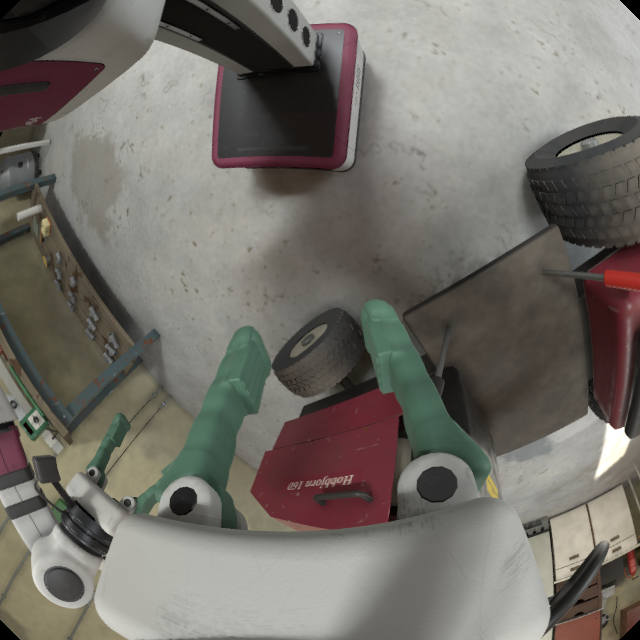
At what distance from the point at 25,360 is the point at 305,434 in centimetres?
136.5

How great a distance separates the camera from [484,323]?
21.70 inches

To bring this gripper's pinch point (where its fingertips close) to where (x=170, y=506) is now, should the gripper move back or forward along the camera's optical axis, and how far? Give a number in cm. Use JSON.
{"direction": "back", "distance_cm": 8.5}

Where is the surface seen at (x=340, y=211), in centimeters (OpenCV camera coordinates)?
(6.8, -36.2, 83.0)

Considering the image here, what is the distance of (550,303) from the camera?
0.471 m

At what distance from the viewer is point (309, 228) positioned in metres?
0.887

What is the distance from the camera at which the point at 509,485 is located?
1.366 metres

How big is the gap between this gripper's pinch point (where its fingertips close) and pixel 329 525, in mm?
496

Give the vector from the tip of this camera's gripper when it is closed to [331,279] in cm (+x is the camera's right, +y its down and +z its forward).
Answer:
(4.6, -15.9, 82.9)

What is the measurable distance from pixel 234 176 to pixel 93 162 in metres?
1.070

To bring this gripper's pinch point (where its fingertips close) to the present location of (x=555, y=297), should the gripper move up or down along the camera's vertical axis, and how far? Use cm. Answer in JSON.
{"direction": "up", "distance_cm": 6.5}

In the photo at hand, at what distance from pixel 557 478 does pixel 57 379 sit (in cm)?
376.5

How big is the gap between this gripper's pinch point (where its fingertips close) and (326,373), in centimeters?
65.0

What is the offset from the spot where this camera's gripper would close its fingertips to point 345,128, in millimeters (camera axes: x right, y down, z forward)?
(62, -455, 365)

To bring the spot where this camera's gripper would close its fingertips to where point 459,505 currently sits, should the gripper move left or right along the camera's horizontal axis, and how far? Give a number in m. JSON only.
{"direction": "right", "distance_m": 0.028}

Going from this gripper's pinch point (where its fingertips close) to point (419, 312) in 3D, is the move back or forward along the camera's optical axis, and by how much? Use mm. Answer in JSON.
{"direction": "forward", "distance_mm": 451}

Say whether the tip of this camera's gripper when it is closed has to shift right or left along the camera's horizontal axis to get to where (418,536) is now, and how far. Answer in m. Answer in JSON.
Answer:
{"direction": "right", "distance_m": 0.019}

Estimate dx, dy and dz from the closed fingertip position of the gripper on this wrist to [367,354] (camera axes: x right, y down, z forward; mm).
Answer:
(202, 134, 954)

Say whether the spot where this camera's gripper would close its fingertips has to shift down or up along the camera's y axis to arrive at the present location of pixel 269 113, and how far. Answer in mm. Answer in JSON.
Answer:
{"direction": "up", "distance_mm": 524}

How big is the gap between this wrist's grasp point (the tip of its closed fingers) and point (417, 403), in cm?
7.3
